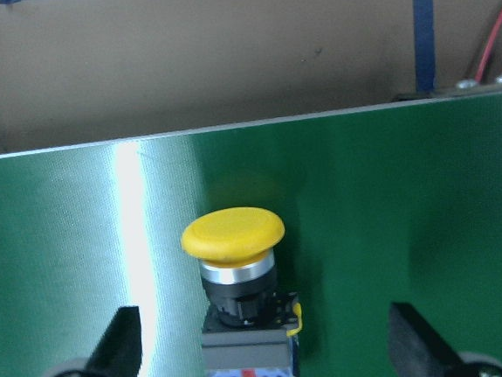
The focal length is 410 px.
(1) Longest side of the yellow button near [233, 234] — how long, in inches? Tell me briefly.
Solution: Lengthwise, the yellow button near [233, 234] comes in at around 1.6 in.
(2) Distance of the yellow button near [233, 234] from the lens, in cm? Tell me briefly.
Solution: In this image, the depth of the yellow button near [233, 234] is roughly 15.3 cm.
